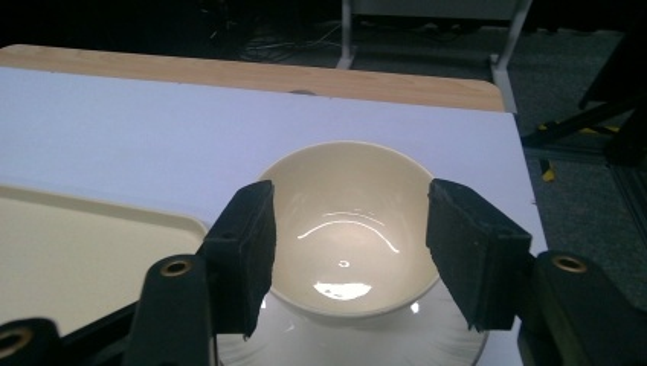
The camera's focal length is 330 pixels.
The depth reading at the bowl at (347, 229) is 24.3 centimeters.
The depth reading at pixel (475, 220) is 7.1 centimeters.
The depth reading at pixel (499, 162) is 30.8 centimeters.
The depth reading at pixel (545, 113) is 128.7 centimeters.
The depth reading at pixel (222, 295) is 7.0 centimeters.
